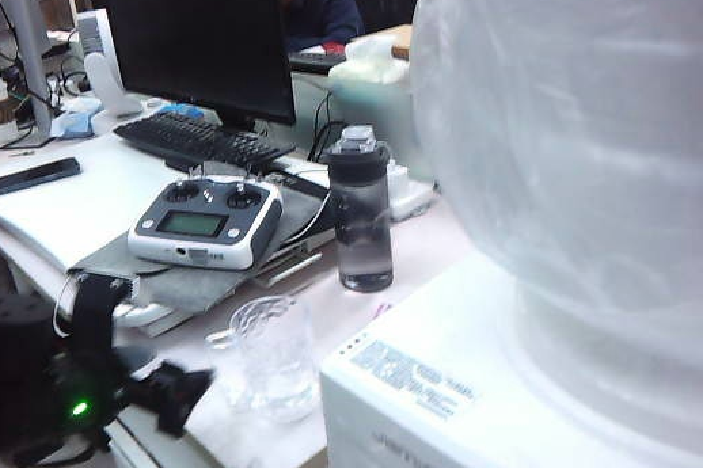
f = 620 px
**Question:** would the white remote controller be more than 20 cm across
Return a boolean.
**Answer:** false

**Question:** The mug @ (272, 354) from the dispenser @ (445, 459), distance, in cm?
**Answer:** Estimated: 40 cm.

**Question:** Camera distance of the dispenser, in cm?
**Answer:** Around 29 cm.

